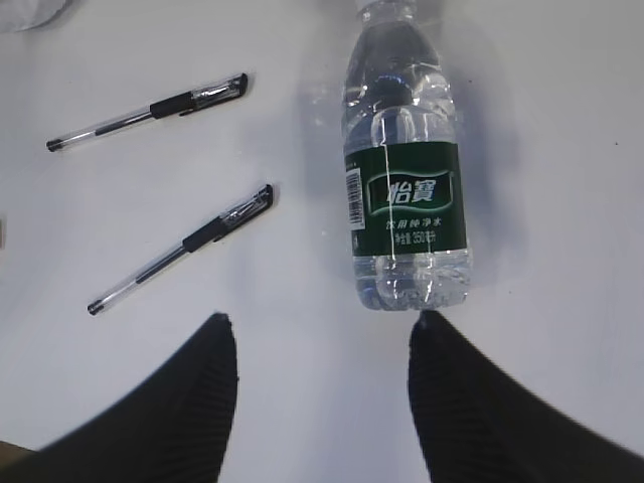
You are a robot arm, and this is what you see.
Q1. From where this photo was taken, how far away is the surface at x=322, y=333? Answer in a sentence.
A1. Relative to the camera, the surface at x=322, y=333 sits at a depth of 30 centimetres.

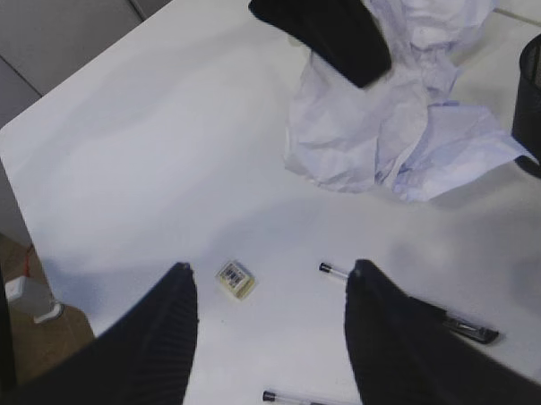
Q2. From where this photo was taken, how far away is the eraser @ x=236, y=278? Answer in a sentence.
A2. Relative to the camera, the eraser @ x=236, y=278 sits at a depth of 44 centimetres.

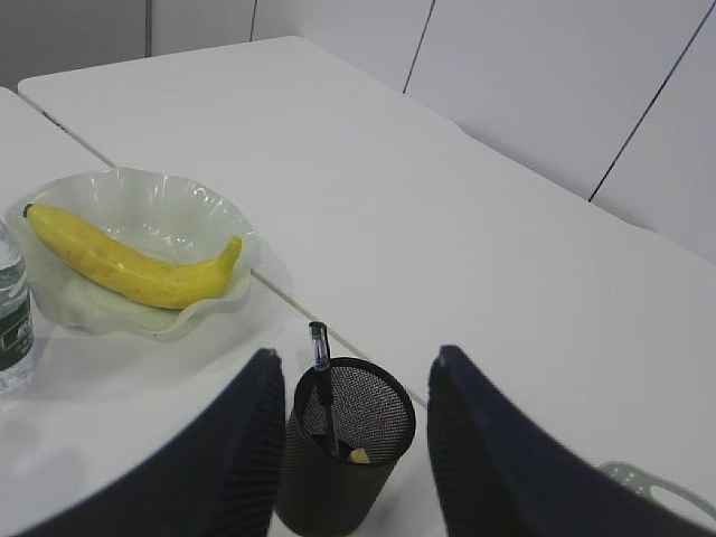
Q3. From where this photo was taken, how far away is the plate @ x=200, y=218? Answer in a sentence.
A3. Relative to the camera, the plate @ x=200, y=218 sits at a depth of 58 centimetres.

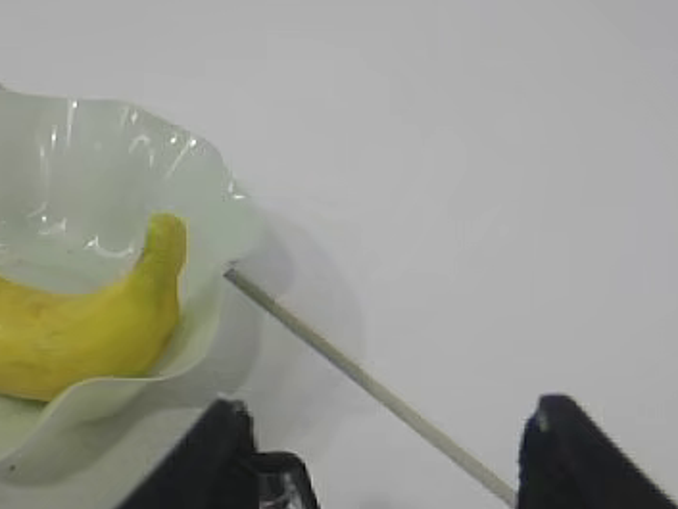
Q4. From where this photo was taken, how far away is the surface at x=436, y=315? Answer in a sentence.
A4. Relative to the camera, the surface at x=436, y=315 sits at a depth of 43 centimetres.

